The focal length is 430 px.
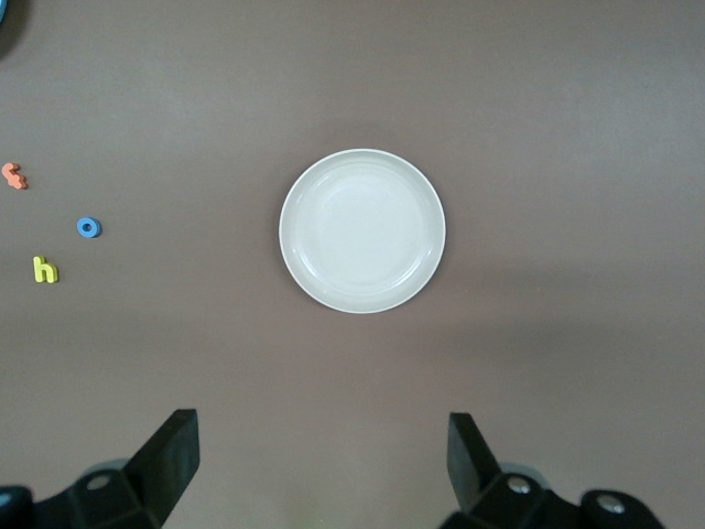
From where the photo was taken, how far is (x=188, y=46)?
490mm

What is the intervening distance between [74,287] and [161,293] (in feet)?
0.379

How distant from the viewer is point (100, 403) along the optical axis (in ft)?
1.939

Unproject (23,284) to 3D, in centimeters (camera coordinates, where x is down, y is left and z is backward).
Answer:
(2.5, 43.5, -55.4)

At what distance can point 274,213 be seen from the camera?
20.87 inches

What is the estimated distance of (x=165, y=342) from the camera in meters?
0.570

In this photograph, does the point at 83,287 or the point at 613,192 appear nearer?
the point at 613,192

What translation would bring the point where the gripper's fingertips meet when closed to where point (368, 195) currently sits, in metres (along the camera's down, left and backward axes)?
(-0.145, -0.027, -0.355)

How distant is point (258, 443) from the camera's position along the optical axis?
601 mm

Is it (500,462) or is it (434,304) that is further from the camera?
(500,462)

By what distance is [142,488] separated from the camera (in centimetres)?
11.3

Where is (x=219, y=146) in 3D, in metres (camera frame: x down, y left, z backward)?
(-0.145, 0.164, -0.513)

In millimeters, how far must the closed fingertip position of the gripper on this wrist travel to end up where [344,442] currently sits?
474

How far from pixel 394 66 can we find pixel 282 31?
0.135 m

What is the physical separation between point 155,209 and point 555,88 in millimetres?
505

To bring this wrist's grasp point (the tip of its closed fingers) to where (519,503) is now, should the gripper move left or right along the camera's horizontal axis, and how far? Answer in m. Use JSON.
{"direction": "right", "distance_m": 0.049}

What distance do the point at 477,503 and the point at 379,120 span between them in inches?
18.32

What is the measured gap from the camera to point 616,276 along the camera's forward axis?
21.33 inches

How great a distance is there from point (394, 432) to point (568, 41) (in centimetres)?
53.7

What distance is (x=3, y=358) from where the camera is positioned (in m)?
0.578

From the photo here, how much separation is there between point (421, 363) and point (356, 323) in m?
0.103

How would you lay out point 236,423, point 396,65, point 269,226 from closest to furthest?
point 396,65 → point 269,226 → point 236,423

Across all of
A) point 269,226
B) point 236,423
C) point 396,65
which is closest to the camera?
point 396,65

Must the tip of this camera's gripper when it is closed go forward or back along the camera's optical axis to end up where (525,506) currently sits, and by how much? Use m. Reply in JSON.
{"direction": "back", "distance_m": 0.068}

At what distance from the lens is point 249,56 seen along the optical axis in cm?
49.1

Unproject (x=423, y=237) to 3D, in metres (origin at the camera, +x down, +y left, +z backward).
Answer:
(-0.035, -0.084, -0.526)

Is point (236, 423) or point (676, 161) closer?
point (676, 161)
